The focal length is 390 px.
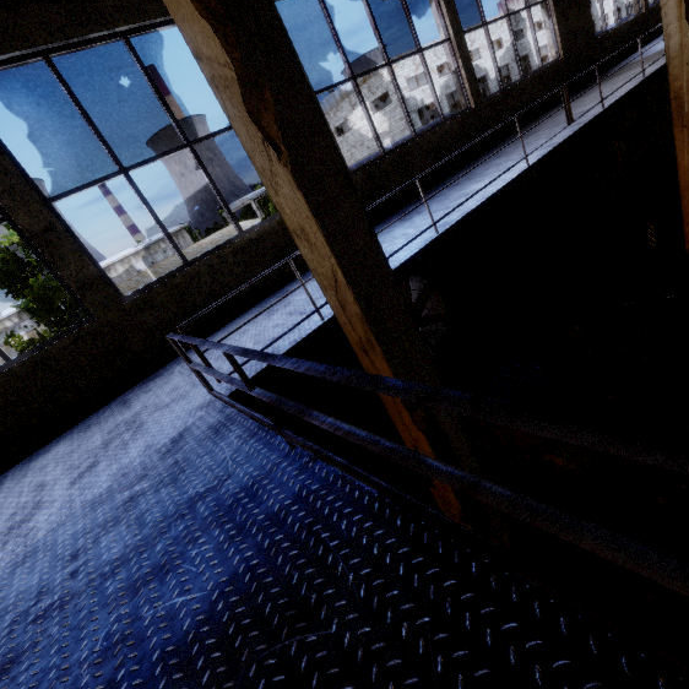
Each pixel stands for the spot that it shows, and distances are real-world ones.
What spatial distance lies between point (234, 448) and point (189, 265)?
3.80 m

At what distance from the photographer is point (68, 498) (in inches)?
119

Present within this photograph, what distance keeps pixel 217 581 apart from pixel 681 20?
1100cm

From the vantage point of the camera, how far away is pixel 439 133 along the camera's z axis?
7837 millimetres

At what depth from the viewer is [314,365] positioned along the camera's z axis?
1162 millimetres

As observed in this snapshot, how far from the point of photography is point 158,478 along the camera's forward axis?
2.58 m

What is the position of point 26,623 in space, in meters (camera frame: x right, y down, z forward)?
(-1.53, 1.35, 1.92)

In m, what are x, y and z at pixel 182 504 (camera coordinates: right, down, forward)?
(-0.89, 0.88, 2.17)

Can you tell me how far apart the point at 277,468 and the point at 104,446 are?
2.46 m

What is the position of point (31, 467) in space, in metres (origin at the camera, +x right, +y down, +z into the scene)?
(-3.24, 1.28, 4.19)

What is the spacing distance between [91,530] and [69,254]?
356cm

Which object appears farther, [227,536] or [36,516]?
[36,516]

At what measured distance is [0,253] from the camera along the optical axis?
1706cm

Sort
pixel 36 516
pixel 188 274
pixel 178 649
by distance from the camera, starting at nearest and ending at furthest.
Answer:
pixel 178 649 → pixel 36 516 → pixel 188 274

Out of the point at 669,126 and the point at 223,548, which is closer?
the point at 223,548

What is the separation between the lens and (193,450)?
2693mm

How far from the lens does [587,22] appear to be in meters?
10.6

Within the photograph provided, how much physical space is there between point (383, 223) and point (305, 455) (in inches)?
224

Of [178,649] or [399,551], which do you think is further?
[178,649]

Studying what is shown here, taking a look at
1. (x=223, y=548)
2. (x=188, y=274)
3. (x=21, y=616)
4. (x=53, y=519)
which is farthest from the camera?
(x=188, y=274)

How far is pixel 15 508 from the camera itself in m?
3.38

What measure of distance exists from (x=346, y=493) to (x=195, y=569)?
2.38 ft

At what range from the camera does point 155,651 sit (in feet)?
4.62
